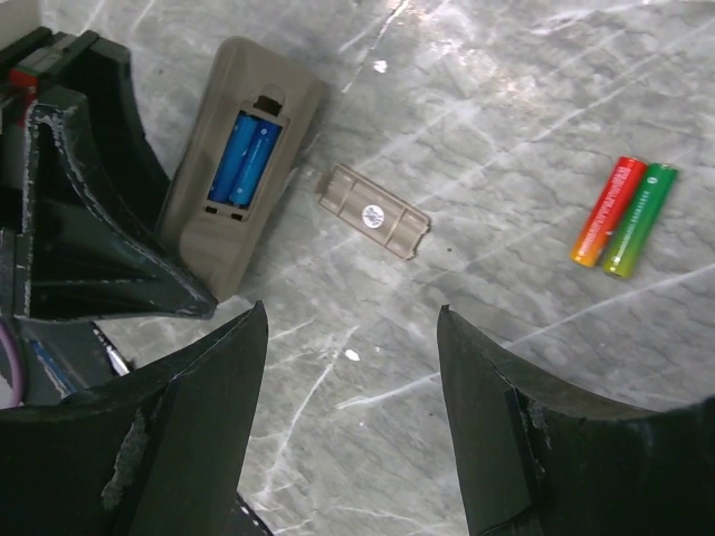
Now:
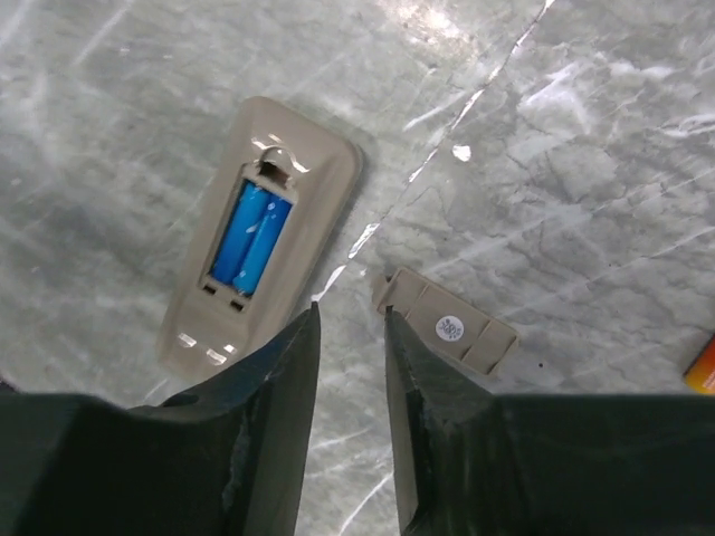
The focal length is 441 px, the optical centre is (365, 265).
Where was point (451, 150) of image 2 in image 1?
[373, 65]
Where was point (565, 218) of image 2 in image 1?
[460, 112]
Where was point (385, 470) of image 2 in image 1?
[327, 361]
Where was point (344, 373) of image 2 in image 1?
[296, 265]
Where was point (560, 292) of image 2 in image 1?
[460, 179]
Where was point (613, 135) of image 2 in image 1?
[492, 39]
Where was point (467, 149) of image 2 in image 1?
[384, 62]
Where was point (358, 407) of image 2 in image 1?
[305, 297]
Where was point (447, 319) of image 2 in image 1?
[371, 208]
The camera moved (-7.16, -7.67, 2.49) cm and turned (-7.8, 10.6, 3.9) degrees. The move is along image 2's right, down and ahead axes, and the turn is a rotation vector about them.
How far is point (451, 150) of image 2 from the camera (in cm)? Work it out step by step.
Match in image 1: (373, 65)
Lens distortion: small
With the camera's turn undone = (373, 65) rotated by (7.8, -10.6, -3.9) degrees = (271, -14)
Shift in x = 271 − 451 = -180 px
Pixels from centre = 271 − 365 = -94 px
Depth = (focal length × move right − pixels from centre × move ahead) / shift = (441 × (-7.16) − (-94) × 2.49) / (-180) = (-3157.56 − (-234.06)) / (-180) = -2923.5 / (-180) = 16.2 cm
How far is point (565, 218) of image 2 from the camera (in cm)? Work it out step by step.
Match in image 1: (460, 112)
Lens distortion: small
With the camera's turn undone = (460, 112) rotated by (7.8, -10.6, -3.9) degrees = (367, 41)
Shift in x = 367 − 565 = -198 px
Pixels from centre = 367 − 365 = 2 px
Depth = (focal length × move right − pixels from centre × move ahead) / shift = (441 × (-7.16) − 2 × 2.49) / (-198) = (-3157.56 − 4.98) / (-198) = -3162.54 / (-198) = 16.0 cm
